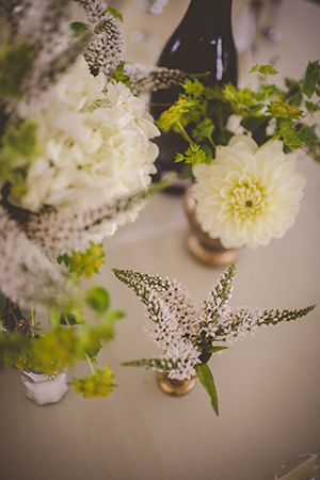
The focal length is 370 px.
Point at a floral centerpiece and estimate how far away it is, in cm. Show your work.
Pixel: (194, 324)
Opposite edges: (149, 320), (312, 309)
Span in the image = sqrt((312 - 149)**2 + (320 - 309)**2) = 163 px
True span ~ 13.8 cm
Depth = focal length * true span / span in the image = 370 * 13.8 / 163 = 31.3 cm
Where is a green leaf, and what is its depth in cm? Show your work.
Pixel: (208, 384)
Opposite edges: (201, 364), (218, 415)
Span in the image = sqrt((218 - 201)**2 + (415 - 364)**2) = 54 px
True span ~ 4.5 cm
Depth = focal length * true span / span in the image = 370 * 4.5 / 54 = 30.8 cm
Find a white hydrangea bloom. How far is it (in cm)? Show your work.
Pixel: (89, 143)
Opposite edges: (61, 205), (114, 83)
Span in the image = sqrt((114 - 61)**2 + (205 - 83)**2) = 133 px
True span ~ 9.3 cm
Depth = focal length * true span / span in the image = 370 * 9.3 / 133 = 25.9 cm
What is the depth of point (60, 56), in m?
0.243
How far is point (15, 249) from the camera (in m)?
0.241
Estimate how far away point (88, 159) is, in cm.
25.9
